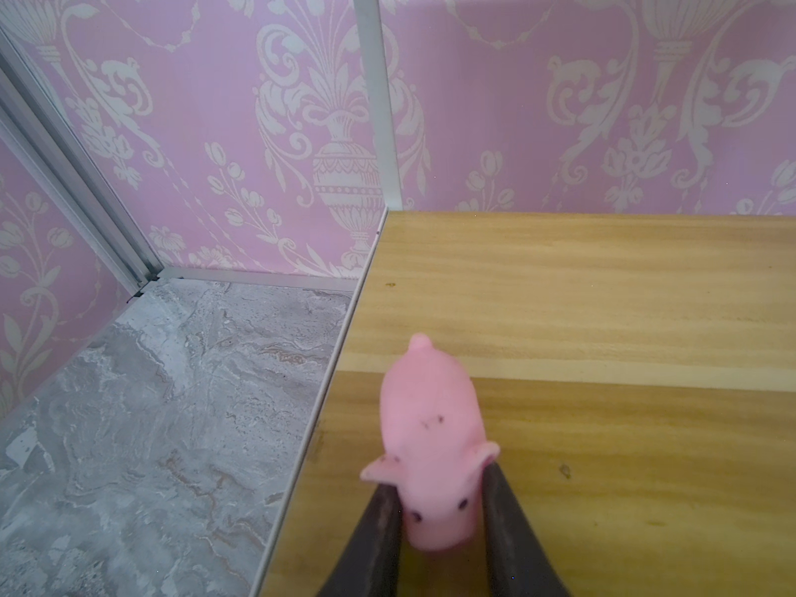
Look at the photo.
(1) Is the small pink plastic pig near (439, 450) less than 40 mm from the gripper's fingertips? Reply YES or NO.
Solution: YES
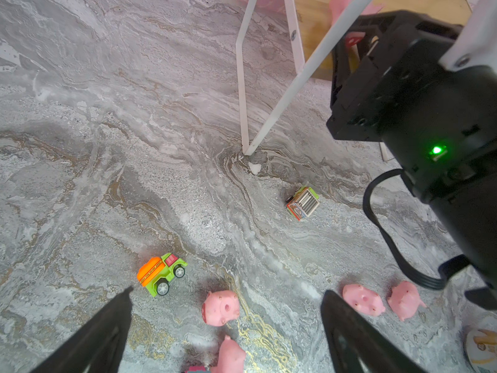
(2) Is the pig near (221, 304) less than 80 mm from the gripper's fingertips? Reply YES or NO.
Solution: NO
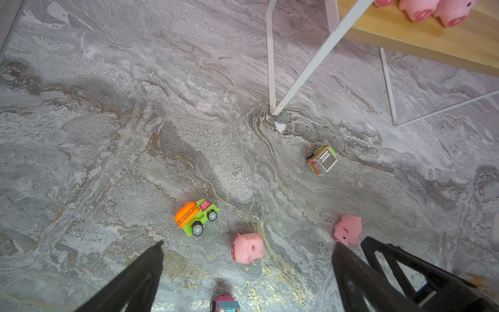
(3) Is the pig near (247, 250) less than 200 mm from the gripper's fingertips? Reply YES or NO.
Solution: YES
